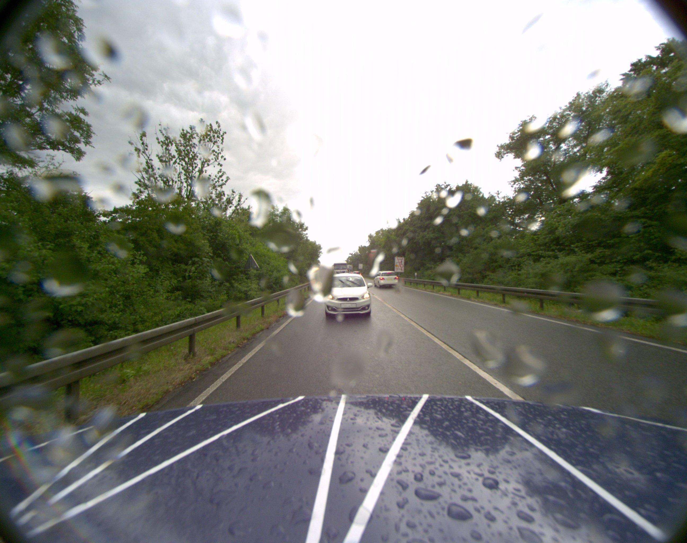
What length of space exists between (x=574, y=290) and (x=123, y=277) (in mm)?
14638

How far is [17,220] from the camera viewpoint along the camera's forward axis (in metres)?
5.15

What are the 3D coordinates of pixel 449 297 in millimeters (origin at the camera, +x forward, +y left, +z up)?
(13935, -6061, -1366)

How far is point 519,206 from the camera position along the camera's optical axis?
24562 mm

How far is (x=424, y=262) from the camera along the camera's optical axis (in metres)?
29.8

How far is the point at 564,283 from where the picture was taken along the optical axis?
30.0ft

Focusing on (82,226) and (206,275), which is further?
(206,275)

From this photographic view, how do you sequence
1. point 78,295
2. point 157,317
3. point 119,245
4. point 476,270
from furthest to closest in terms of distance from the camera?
point 476,270
point 119,245
point 157,317
point 78,295

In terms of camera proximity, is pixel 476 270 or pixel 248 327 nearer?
pixel 248 327

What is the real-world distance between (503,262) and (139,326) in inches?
660

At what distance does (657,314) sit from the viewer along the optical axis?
17.2ft

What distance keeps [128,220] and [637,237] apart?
17.6 m

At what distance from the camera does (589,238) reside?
973 cm

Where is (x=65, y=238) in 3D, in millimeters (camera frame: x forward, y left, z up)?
(5730, 6634, 854)

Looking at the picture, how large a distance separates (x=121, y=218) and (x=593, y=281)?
15752mm

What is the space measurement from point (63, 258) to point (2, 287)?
3.17 metres

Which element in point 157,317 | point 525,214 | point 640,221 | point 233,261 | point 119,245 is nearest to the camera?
point 157,317

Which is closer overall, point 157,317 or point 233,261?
point 157,317

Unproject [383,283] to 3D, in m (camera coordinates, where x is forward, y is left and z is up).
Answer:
(20.22, -3.23, -0.76)

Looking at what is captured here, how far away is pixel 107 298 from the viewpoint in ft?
15.7

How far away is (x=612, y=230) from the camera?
918 centimetres

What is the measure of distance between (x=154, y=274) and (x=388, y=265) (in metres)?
41.1

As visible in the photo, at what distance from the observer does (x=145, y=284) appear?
7.72 metres
